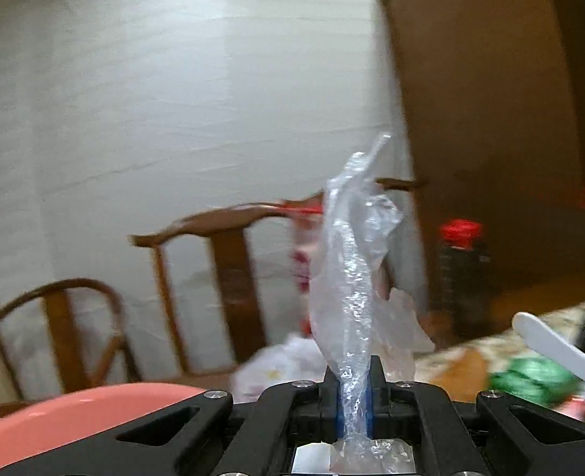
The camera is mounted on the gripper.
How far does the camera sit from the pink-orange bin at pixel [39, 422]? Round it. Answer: About 0.3 metres
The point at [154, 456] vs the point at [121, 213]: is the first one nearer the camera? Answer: Yes
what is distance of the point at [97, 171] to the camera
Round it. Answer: About 1.3 metres
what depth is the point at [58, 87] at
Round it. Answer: About 1.2 metres
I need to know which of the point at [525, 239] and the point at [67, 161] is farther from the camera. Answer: The point at [67, 161]
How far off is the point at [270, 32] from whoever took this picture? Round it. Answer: About 1.3 metres
